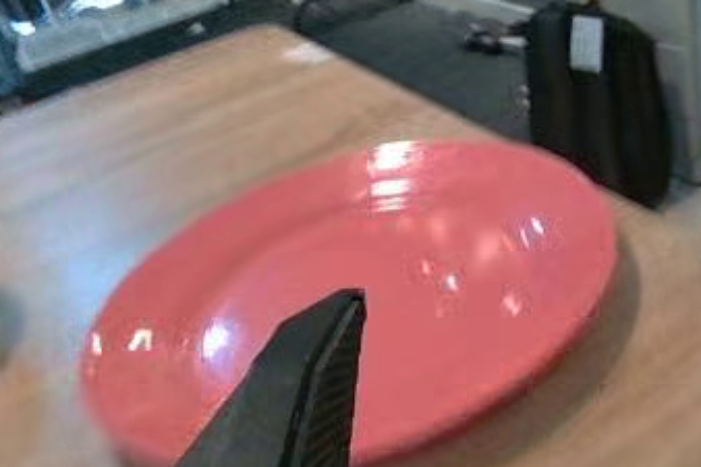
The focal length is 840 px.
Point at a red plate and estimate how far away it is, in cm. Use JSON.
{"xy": [478, 243], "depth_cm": 33.3}
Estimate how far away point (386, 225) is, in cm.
36.5
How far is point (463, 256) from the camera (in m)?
0.328
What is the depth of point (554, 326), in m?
0.268
